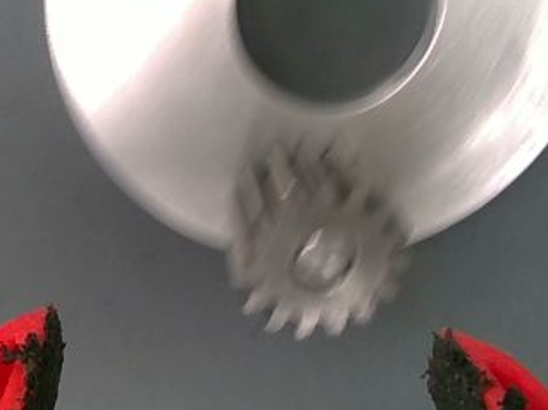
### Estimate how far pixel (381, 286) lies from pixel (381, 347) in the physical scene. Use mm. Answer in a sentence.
distance from pixel (381, 347) to pixel (381, 286) is roughly 60 millimeters

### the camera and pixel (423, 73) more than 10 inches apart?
no

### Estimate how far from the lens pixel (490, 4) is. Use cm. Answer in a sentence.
Pixel (490, 4) sits 16.8 centimeters from the camera.

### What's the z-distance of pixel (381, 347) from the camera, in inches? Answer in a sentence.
Looking through the camera, pixel (381, 347) is about 8.5 inches away.

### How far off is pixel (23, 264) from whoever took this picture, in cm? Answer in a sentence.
From the viewpoint of this photo, pixel (23, 264) is 18.5 centimeters away.

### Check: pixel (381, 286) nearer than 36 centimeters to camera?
yes

